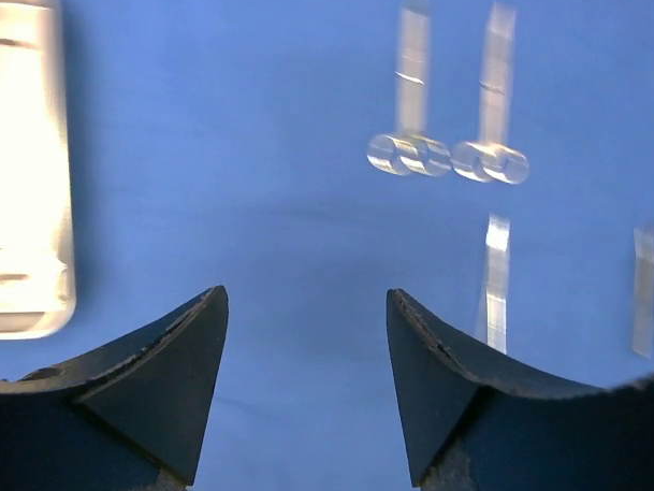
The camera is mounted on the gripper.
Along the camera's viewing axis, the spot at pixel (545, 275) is 0.35 meters out.
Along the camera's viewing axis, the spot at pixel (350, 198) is 0.33 meters out.
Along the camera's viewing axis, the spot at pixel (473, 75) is 0.33 meters out.
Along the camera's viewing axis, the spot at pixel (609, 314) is 0.36 meters out.
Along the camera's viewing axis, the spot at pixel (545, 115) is 0.34 meters out.
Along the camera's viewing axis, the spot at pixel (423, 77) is 0.33 meters out.
